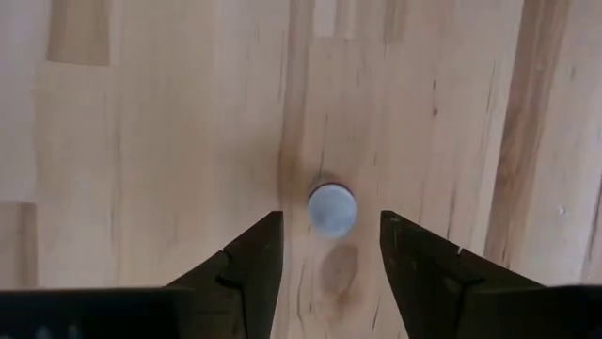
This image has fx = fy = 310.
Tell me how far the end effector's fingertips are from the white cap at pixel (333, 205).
7 mm.
